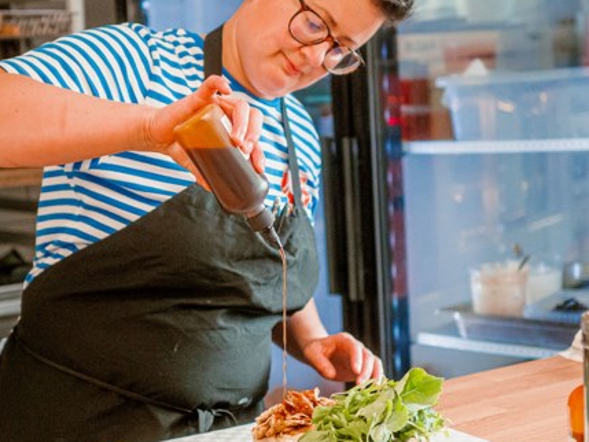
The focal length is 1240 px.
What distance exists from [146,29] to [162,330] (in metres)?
0.53

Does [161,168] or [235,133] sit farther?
[161,168]

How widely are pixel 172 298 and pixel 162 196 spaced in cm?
17

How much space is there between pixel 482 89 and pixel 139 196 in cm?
152

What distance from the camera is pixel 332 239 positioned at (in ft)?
10.6

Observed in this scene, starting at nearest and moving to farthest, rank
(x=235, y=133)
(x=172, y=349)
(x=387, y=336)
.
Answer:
(x=235, y=133) < (x=172, y=349) < (x=387, y=336)

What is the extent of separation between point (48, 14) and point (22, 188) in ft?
2.58

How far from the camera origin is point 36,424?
2.12 metres

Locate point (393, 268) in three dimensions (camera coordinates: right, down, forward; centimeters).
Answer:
(26, 12, 333)

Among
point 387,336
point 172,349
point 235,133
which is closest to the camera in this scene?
point 235,133

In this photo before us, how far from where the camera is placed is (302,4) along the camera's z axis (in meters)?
2.00

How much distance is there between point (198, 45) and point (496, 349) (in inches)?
55.2

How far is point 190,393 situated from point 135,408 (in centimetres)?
10

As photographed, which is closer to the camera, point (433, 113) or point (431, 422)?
point (431, 422)

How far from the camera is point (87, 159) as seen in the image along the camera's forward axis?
6.41 feet

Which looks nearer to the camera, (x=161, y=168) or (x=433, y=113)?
(x=161, y=168)

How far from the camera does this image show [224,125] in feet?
4.98

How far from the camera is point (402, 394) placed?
1.59 metres

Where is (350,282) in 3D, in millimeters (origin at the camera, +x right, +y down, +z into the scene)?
(144, 156, 3215)

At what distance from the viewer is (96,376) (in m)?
2.08

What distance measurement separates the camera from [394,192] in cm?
328

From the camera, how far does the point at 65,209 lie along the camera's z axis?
2.08 metres

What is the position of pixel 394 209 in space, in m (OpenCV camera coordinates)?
(0.26, -0.03, 3.27)
